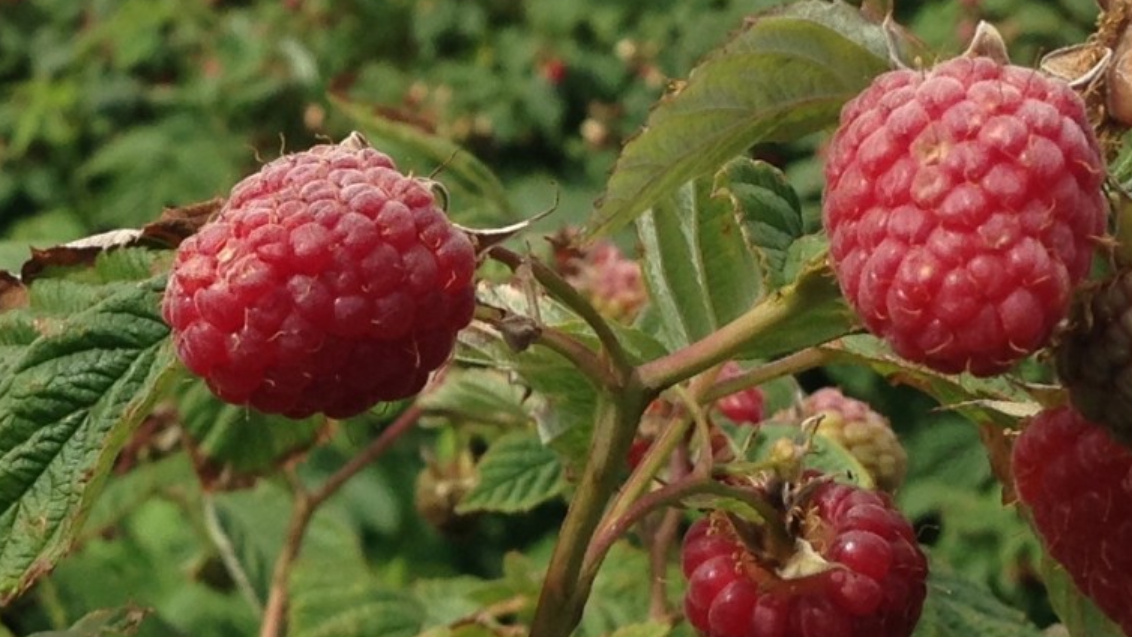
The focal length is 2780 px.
In the real scene, the raspberry at (320, 286) and the green stem at (742, 337) are separated by 3.1 cm, point to point.
From the viewpoint of this photo, the green stem at (742, 337) is 20.2 cm away.
The ripe red raspberry at (964, 209) appears at a camera distance of 19.2 cm.
Seen from the camera, the raspberry at (320, 286) lies at a depth of 20.2 cm.
The camera is separated from pixel (1045, 448) by 20.5 cm.
Measured from the camera, pixel (821, 102) is 20.4 cm away.
